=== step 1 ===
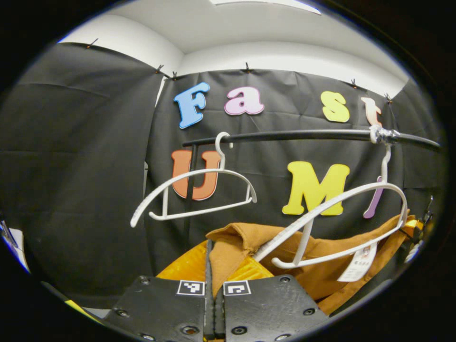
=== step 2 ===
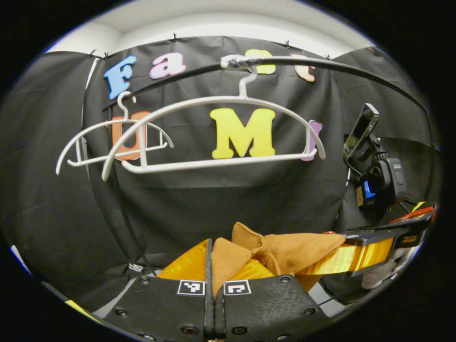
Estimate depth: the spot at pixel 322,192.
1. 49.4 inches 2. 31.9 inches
2. 31.9 inches

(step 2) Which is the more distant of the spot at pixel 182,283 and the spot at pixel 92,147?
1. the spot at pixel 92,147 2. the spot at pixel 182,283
1. the spot at pixel 92,147

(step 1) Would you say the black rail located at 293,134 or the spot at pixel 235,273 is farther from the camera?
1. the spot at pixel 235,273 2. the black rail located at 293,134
2. the black rail located at 293,134

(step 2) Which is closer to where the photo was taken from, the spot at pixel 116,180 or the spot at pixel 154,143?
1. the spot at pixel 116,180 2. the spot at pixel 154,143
1. the spot at pixel 116,180

